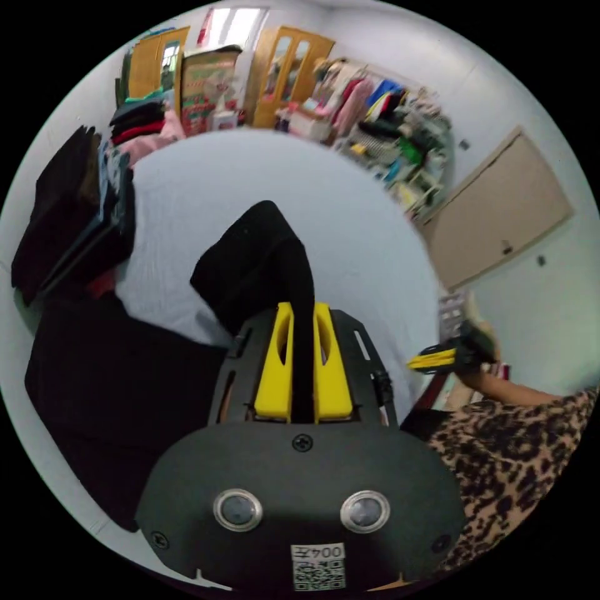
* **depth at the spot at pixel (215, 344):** 0.321 m
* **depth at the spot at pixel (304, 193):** 0.526 m
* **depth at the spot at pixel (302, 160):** 0.600 m
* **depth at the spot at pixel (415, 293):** 0.550 m
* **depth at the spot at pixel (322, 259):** 0.465 m
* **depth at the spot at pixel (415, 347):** 0.487 m
